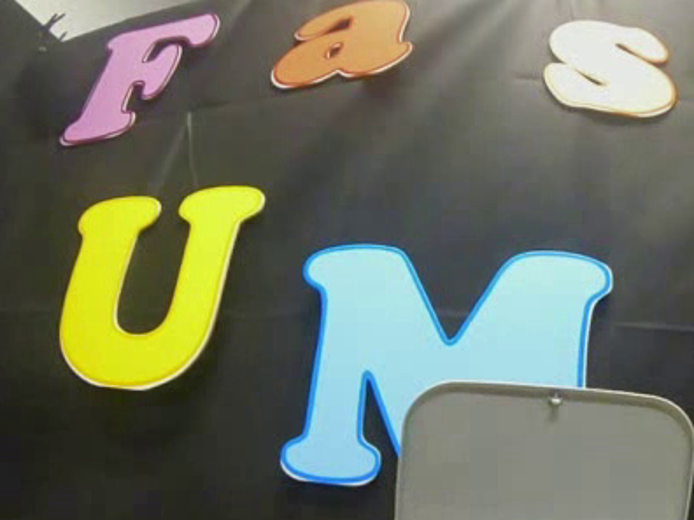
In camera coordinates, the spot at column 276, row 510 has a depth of 571 mm.
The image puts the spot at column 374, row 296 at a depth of 616 mm.
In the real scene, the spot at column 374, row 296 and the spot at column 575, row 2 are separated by 653 mm, point to point.
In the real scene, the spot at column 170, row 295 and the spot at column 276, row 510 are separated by 325 mm, point to point.
